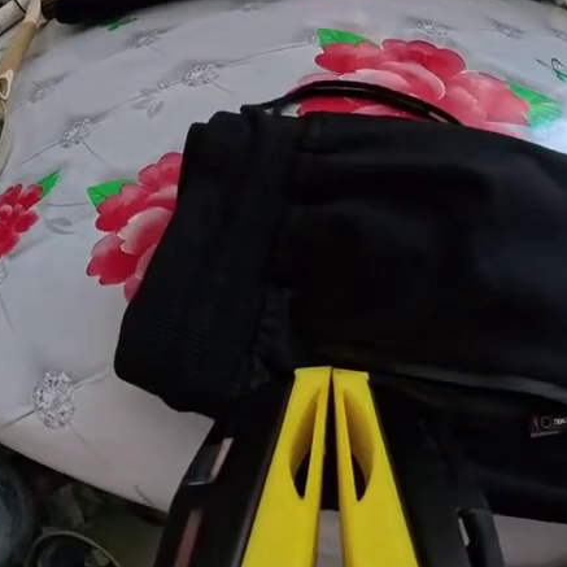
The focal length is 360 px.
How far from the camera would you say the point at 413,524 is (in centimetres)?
6.0

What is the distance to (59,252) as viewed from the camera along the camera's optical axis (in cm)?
20.5

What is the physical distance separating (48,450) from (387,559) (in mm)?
186

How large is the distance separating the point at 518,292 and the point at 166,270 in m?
0.142

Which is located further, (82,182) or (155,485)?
(82,182)

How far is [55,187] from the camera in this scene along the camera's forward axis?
0.762 ft

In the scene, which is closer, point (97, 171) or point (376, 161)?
point (376, 161)

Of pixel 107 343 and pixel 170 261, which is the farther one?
pixel 107 343

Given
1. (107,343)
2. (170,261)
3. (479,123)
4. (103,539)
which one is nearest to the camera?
(170,261)

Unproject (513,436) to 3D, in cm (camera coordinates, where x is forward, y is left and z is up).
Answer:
(12.4, -9.7, -6.1)

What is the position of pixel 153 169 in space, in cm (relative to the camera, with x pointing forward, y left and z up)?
(22.7, 8.3, 7.5)

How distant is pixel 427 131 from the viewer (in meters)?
0.160

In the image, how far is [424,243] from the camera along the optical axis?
145 millimetres

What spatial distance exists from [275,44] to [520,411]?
312 mm

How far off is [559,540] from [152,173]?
314 millimetres

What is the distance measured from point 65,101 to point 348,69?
0.769ft

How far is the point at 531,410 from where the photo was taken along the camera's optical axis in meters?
0.125

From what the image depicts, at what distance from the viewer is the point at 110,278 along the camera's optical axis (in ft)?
0.627

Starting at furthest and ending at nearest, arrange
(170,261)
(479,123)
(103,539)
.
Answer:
1. (103,539)
2. (479,123)
3. (170,261)

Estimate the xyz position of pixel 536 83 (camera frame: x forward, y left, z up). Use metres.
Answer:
(0.258, -0.212, 0.194)

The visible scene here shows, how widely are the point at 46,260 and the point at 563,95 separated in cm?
42.5

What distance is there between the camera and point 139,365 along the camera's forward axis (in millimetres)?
123

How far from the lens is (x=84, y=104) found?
0.270 metres
